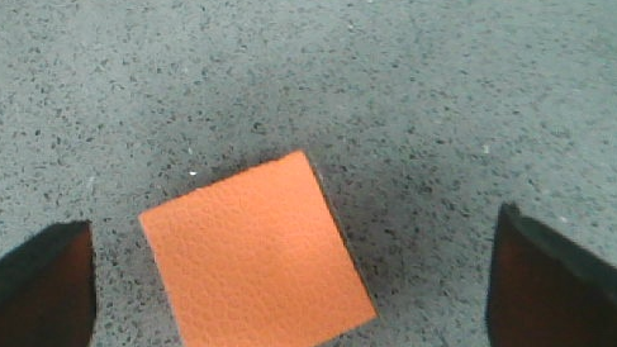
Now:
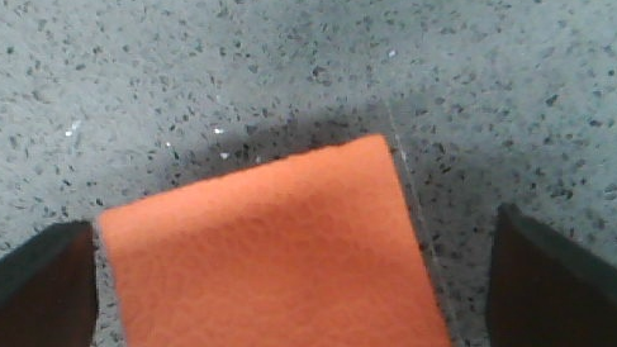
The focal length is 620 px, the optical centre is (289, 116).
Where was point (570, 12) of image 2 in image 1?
[416, 71]
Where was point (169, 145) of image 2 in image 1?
[159, 186]
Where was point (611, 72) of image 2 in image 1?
[446, 108]
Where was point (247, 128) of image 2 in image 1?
[213, 169]
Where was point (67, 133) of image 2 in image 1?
[85, 186]
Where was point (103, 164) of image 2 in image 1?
[113, 204]
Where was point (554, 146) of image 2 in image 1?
[416, 159]
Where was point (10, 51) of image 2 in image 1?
[38, 133]
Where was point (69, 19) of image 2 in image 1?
[77, 107]
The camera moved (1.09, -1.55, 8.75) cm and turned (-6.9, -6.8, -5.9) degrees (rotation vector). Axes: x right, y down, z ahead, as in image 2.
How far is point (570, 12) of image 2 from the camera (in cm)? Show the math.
Match in image 1: (416, 71)
Lens distortion: small
Without the rotation = (416, 71) rotated by (6.9, 6.8, 5.9) degrees = (506, 10)
Disparity in x = 506 - 570 = -64 px
Pixels from centre = 506 - 289 = 217 px
Depth = (focal length * move right - pixels from centre * move ahead) / disparity = (620 * 1.09 - 217 * 8.75) / (-64) = (675.8 - 1898.75) / (-64) = -1222.95 / (-64) = 19.1 cm
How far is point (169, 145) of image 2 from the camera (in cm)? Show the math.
Match in image 1: (159, 186)
Lens distortion: small
Without the rotation = (159, 186) rotated by (6.9, 6.8, 5.9) degrees = (232, 101)
Disparity in x = 232 - 169 = 63 px
Pixels from centre = 232 - 289 = -57 px
Depth = (focal length * move right - pixels from centre * move ahead) / disparity = (620 * 1.09 - (-57) * 8.75) / 63 = (675.8 - (-498.75)) / 63 = 1174.55 / 63 = 18.6 cm
